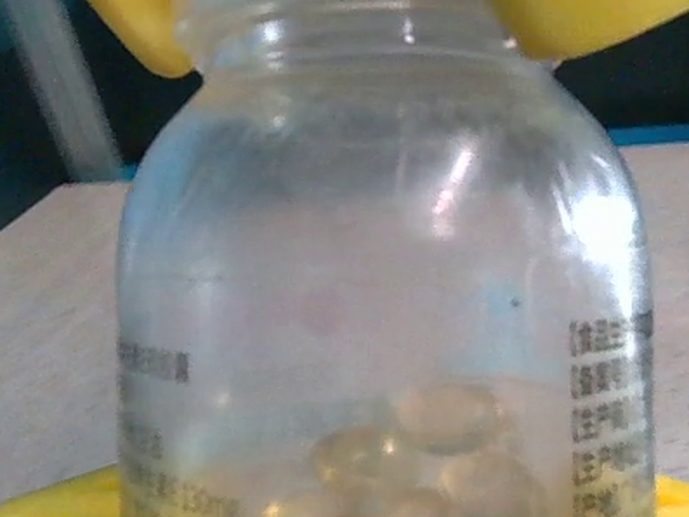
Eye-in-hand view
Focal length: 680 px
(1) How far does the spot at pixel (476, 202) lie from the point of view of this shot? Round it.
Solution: 0.05 m.
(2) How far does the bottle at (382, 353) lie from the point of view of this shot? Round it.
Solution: 0.05 m.
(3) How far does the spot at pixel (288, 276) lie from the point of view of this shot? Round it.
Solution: 0.05 m.
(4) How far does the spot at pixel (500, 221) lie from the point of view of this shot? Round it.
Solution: 0.05 m.
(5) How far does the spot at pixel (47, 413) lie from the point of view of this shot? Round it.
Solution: 0.43 m.
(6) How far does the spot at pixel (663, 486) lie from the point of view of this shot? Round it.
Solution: 0.07 m.
